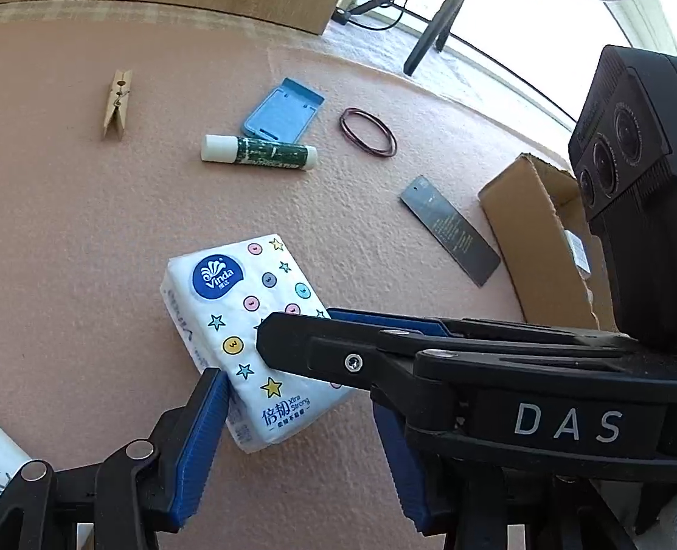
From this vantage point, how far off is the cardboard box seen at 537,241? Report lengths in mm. The estimated depth of the cardboard box seen at 537,241 from the camera is 274 mm.
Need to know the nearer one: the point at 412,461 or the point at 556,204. Of the point at 412,461 and the point at 556,204, nearest the camera position is the point at 412,461.
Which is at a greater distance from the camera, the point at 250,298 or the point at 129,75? Measured from the camera, the farther of the point at 250,298 and the point at 129,75 is the point at 129,75.
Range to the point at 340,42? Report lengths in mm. Along the camera's viewing axis, the point at 340,42 is 367 mm out.
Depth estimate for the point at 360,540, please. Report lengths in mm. The range from the camera to the point at 360,540 is 149 mm.
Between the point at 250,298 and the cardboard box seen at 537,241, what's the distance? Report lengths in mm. Between the point at 250,298 and the cardboard box seen at 537,241, the distance is 243 mm.
